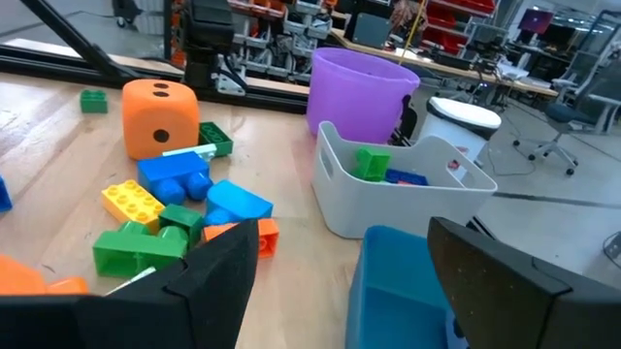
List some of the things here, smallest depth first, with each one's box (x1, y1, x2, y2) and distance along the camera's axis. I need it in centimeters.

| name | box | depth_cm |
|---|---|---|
| orange toy block | [0, 255, 88, 296] | 19.8 |
| green toy block | [93, 221, 187, 277] | 23.5 |
| green toy block | [159, 205, 203, 247] | 27.4 |
| blue toy block | [0, 175, 13, 212] | 27.5 |
| yellow toy block | [102, 179, 164, 235] | 29.0 |
| blue plastic bin | [345, 226, 449, 349] | 29.1 |
| blue toy block | [205, 180, 273, 226] | 30.6 |
| white plastic basket | [312, 121, 497, 238] | 31.8 |
| blue toy block | [137, 151, 212, 206] | 31.9 |
| orange toy block | [122, 79, 199, 160] | 34.9 |
| green toy block | [352, 146, 391, 181] | 41.2 |
| green toy block | [199, 122, 233, 157] | 42.8 |
| green toy block | [81, 90, 108, 113] | 44.1 |
| blue toy block | [384, 169, 429, 186] | 44.2 |
| purple bucket | [307, 48, 420, 143] | 45.0 |
| white trash can | [418, 97, 502, 179] | 181.9 |
| office chair | [513, 61, 621, 175] | 297.2 |
| computer monitor | [519, 9, 553, 34] | 422.9 |

